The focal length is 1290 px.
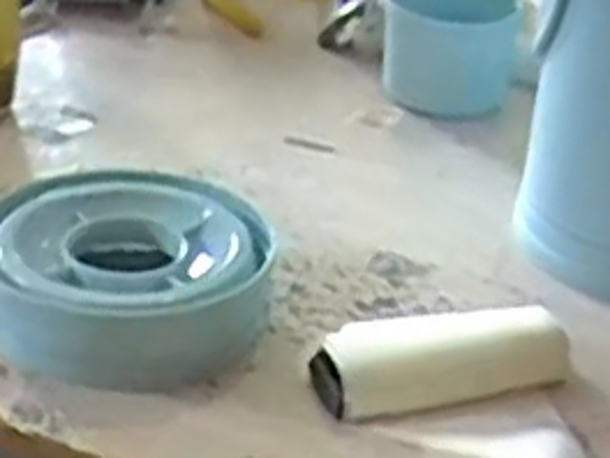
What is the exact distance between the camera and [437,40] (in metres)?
0.963

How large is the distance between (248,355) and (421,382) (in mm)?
99

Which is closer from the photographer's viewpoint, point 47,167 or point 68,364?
point 68,364

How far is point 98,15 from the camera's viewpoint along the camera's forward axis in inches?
42.40

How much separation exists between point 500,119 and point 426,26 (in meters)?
0.099

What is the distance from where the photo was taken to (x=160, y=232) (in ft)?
2.333

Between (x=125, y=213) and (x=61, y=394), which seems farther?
(x=125, y=213)

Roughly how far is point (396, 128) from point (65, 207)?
0.988 ft

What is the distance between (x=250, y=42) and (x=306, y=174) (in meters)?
0.233

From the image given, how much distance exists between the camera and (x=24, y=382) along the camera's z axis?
0.650 metres

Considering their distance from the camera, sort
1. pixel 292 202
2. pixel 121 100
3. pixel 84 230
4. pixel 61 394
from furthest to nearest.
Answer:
pixel 121 100 → pixel 292 202 → pixel 84 230 → pixel 61 394

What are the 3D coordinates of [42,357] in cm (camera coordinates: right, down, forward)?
(-12.9, 6.3, 64.5)

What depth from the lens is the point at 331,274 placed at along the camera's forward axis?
76.0 cm

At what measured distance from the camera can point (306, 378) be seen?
26.31 inches

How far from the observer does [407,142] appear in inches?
35.48

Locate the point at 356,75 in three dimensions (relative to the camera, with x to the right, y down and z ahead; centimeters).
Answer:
(4.2, -12.4, 103.8)

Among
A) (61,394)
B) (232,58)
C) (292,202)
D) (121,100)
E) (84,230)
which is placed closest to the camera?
(61,394)

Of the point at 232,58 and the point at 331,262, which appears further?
the point at 232,58

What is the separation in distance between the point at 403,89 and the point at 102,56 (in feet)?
0.769

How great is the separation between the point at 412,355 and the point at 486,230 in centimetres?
16.4

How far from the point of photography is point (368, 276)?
758 mm

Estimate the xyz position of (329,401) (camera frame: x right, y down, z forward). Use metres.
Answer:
(0.012, 0.086, 0.645)
